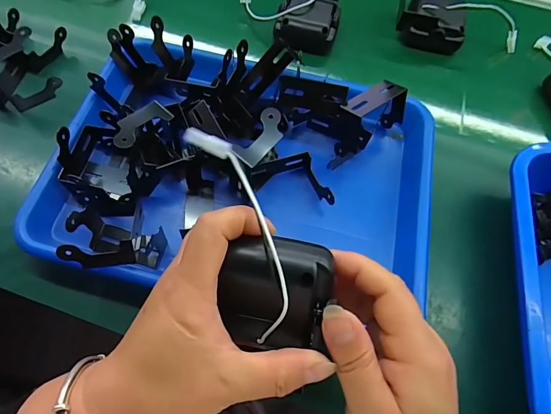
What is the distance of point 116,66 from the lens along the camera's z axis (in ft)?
1.21

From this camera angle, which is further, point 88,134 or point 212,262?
point 88,134

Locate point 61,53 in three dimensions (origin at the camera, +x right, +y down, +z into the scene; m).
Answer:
(-0.238, -0.171, 0.395)

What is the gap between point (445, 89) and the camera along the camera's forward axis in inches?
17.75

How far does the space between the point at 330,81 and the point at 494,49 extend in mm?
243

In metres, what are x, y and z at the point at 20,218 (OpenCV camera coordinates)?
(-0.204, 0.009, 0.281)

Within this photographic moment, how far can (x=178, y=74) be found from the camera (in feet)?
1.17

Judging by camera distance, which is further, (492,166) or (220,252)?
(492,166)

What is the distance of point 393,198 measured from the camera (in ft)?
1.19

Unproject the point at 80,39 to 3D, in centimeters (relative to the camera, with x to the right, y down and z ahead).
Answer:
(-23.4, -20.1, 42.9)

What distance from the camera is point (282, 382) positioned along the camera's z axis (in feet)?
0.59

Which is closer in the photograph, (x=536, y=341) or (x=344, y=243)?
(x=536, y=341)

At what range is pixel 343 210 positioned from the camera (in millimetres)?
365

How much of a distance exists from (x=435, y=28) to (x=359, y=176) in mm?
208

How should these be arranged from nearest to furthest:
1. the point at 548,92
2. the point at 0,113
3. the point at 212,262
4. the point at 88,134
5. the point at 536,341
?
the point at 212,262 < the point at 536,341 < the point at 88,134 < the point at 0,113 < the point at 548,92

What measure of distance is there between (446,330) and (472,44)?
1.141 feet

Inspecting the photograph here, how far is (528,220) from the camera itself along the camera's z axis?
318 millimetres

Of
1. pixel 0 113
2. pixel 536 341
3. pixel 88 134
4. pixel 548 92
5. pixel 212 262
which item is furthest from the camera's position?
pixel 548 92

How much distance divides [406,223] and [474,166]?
116 mm

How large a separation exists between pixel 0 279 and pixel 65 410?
0.558 feet

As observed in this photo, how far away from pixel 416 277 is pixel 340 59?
0.982ft

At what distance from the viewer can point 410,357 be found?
0.594 feet

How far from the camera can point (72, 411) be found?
175mm
